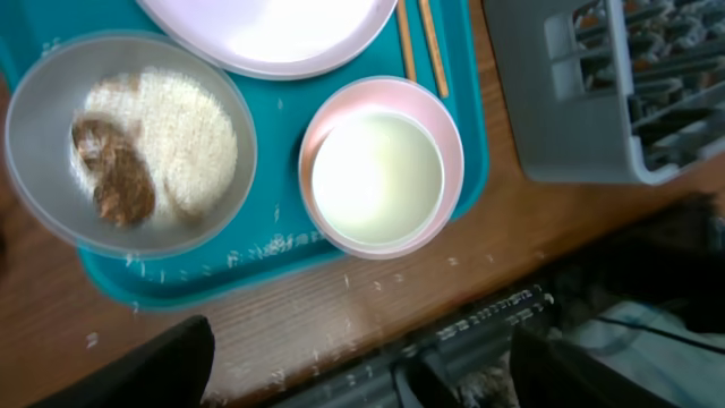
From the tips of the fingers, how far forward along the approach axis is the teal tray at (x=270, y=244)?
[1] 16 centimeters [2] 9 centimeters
1
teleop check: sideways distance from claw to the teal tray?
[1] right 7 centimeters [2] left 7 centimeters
2
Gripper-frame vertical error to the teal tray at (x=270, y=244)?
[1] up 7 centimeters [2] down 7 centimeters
2
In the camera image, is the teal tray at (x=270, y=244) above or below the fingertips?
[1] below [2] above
2
